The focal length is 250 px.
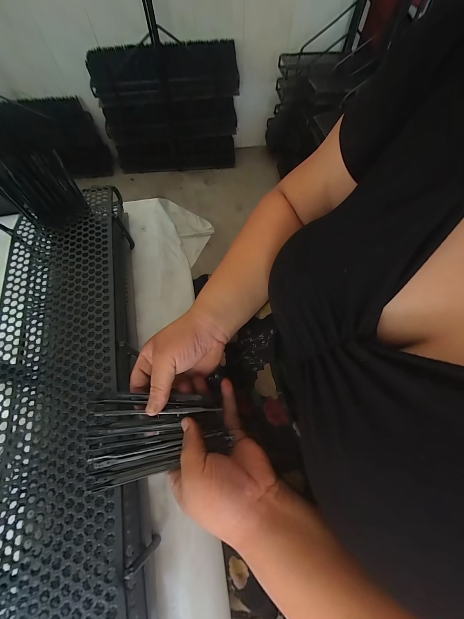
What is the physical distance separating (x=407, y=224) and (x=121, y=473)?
1.018 ft

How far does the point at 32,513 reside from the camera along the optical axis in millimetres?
225

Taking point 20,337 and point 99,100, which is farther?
point 99,100

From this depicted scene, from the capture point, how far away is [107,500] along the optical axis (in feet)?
0.761

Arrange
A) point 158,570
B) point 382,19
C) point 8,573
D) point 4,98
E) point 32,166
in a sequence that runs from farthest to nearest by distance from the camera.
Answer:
point 382,19 → point 4,98 → point 32,166 → point 158,570 → point 8,573

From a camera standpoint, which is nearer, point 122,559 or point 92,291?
point 122,559

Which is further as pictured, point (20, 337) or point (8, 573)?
point (20, 337)

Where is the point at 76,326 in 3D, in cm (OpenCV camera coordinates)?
(-19.3, 2.1, 30.4)

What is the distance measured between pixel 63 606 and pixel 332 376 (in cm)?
28.7

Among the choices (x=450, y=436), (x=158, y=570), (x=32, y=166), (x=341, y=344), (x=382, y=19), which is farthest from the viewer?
(x=382, y=19)

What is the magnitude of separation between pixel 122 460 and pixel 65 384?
0.108m

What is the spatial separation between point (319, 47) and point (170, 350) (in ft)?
4.657

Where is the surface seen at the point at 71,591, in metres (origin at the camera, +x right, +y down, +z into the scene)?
(-0.133, 0.233, 0.204)

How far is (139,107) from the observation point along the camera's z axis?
1009 millimetres

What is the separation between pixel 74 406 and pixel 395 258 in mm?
326

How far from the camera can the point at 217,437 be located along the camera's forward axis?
0.845 ft

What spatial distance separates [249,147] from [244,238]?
4.414 feet

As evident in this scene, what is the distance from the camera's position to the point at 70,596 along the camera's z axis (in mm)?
203

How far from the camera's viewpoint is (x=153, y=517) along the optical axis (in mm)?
293

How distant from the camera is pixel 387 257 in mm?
162

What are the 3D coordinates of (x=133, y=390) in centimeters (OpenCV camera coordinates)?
(-10.7, 8.8, 26.7)

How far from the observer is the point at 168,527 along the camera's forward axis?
0.932ft

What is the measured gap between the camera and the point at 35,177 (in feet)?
1.160
